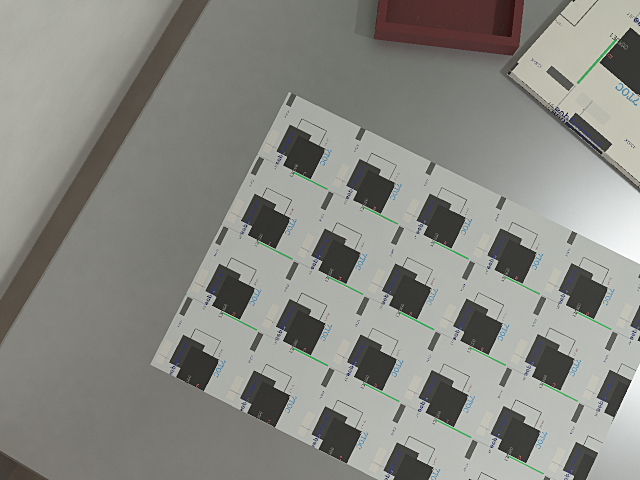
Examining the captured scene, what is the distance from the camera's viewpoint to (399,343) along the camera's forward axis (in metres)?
0.604

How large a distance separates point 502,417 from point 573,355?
0.064 metres

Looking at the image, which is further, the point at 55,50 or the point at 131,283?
the point at 131,283

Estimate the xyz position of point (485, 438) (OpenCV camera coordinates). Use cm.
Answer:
(11.1, 13.4, 59.8)

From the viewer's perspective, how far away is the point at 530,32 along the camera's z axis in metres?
0.622

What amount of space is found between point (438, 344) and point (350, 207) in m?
0.111

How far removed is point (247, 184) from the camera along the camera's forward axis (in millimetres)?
612

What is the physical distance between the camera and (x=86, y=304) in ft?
1.988

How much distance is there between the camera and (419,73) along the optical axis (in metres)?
0.619

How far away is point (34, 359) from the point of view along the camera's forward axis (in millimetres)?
603

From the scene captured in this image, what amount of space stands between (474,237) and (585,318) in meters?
0.093

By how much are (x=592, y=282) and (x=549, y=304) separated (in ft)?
0.109

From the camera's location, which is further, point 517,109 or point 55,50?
point 517,109

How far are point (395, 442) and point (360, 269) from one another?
0.119 metres

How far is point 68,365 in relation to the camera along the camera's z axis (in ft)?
1.976

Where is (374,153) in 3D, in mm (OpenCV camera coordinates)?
(38, -60, 614)

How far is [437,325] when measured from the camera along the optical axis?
0.605 meters

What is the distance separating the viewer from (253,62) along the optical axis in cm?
62.0

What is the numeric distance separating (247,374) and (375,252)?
0.120 metres

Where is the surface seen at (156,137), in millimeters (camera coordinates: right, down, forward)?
(-113, -71, 615)
